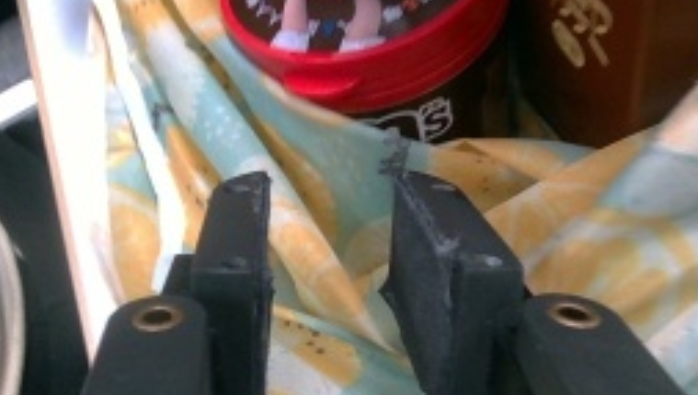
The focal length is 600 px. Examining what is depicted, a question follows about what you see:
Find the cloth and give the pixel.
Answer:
(608, 191)

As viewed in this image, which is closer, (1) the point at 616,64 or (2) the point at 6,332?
(1) the point at 616,64

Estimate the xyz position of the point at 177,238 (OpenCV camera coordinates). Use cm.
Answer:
(-4.3, 1.0, 14.8)

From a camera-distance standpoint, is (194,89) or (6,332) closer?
(194,89)

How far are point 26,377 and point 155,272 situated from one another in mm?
116

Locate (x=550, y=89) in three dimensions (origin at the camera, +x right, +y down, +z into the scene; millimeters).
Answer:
(49, -26, 152)

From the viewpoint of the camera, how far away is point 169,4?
6.14 inches

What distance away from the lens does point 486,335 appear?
76mm

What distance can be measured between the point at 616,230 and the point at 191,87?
98mm

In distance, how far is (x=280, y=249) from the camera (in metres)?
0.12

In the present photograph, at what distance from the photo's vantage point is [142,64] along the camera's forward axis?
0.16 m

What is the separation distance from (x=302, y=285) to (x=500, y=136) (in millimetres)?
72

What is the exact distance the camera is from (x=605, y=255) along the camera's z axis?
94 millimetres

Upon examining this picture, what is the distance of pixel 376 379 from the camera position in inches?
4.68

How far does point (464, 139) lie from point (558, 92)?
0.090 ft

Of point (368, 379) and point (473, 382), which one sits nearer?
point (473, 382)

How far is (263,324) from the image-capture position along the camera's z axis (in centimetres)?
7.7

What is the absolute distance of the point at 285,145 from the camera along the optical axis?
0.14 metres
